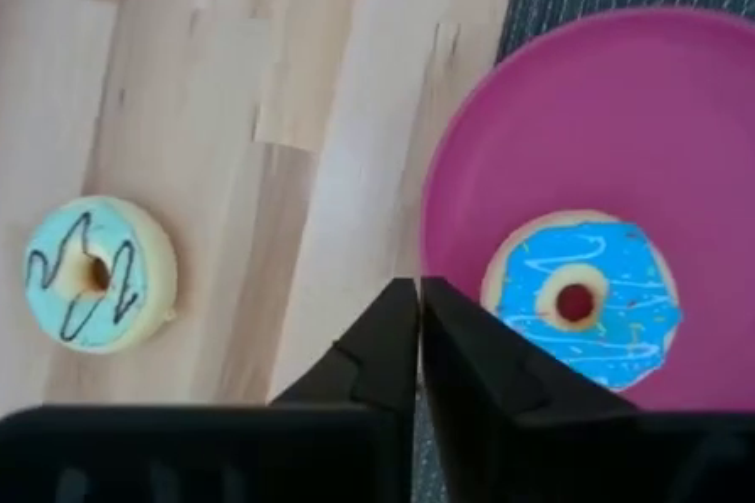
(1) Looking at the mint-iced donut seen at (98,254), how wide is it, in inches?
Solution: 3.0 inches
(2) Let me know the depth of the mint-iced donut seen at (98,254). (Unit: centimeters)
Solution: 27.1 centimeters
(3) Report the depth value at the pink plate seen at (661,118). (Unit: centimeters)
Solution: 24.6 centimeters
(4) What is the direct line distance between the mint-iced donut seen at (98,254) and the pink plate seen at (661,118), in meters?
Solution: 0.275 meters
